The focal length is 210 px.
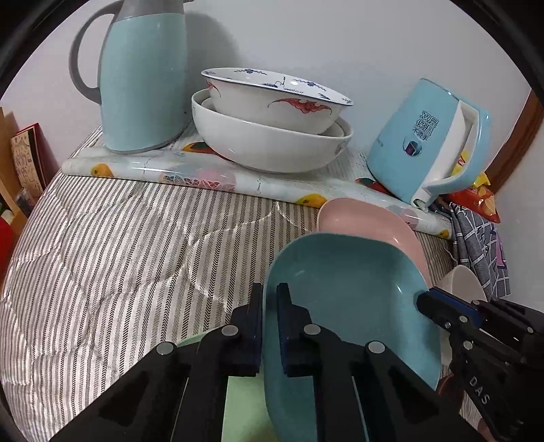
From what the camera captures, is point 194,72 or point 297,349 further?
point 194,72

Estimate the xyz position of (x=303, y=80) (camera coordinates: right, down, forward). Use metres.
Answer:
(0.053, -0.235, 0.248)

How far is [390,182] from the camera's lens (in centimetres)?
27.2

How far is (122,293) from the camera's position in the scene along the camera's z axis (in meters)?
0.136

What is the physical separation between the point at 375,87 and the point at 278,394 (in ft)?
1.394

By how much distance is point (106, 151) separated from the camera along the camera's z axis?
0.655ft

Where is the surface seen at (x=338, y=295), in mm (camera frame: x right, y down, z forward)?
(50, 42, 140)

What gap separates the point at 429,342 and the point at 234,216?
0.208m

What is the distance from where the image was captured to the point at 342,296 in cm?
14.0

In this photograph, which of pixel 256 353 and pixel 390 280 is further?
pixel 390 280

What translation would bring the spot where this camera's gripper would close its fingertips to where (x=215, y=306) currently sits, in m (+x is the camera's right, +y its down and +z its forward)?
(-0.041, 0.019, 0.020)

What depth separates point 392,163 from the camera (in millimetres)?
256

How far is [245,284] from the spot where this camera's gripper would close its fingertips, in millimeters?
40

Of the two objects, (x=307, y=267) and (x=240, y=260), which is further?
(x=240, y=260)

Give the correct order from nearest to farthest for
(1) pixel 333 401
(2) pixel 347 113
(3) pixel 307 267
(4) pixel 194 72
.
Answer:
1. (1) pixel 333 401
2. (3) pixel 307 267
3. (4) pixel 194 72
4. (2) pixel 347 113

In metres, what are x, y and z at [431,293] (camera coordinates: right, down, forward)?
(0.124, 0.044, 0.119)

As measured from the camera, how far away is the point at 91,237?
0.491ft

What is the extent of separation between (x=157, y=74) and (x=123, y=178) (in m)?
0.127

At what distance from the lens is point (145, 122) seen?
0.631 ft

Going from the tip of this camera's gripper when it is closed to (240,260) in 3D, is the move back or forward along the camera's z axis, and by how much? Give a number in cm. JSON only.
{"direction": "forward", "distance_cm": 4.6}

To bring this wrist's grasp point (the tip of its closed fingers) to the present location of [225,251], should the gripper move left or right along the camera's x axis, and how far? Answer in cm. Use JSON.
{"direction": "left", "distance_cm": 3.7}

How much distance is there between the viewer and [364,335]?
0.130 m

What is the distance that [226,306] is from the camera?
152 millimetres

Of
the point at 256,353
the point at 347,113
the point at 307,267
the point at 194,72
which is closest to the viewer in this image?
the point at 256,353

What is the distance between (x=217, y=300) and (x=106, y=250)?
114 millimetres

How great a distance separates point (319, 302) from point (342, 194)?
0.132m

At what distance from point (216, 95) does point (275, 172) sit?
102 millimetres
